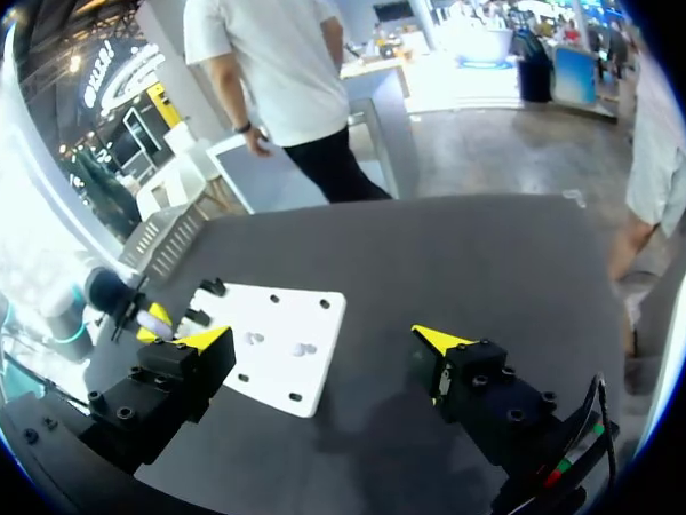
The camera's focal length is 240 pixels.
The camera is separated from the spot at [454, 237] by 30.1 cm.
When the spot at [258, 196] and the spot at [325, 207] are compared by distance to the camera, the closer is the spot at [325, 207].
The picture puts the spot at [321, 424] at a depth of 21.2 cm.
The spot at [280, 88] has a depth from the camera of 58.1 cm.
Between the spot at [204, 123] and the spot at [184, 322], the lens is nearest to the spot at [184, 322].
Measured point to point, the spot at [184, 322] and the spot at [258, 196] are 150.1 cm apart.
